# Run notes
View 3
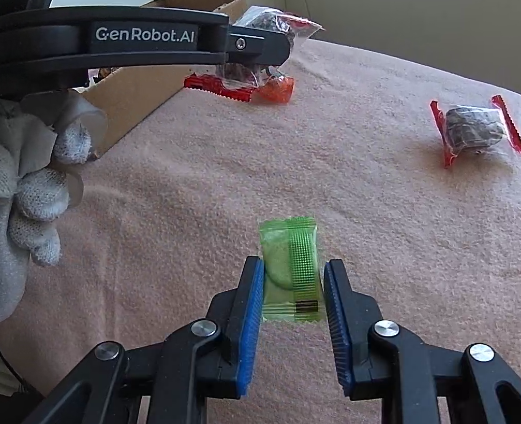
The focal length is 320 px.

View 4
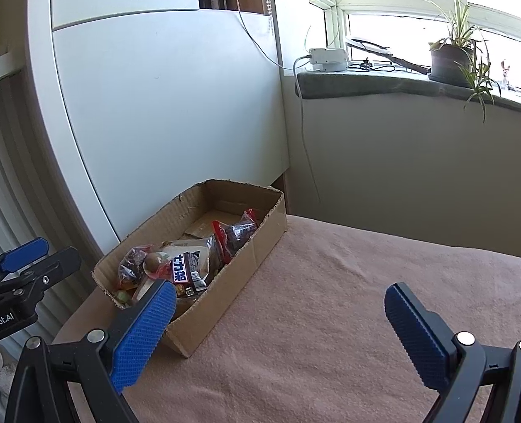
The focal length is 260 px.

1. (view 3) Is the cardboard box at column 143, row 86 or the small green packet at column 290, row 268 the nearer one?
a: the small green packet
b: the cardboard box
a
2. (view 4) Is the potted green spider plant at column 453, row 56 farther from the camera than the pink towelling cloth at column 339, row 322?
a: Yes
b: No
a
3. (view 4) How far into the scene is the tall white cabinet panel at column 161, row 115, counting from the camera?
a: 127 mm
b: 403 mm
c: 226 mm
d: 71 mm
b
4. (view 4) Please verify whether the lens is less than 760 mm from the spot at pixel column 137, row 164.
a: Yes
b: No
a
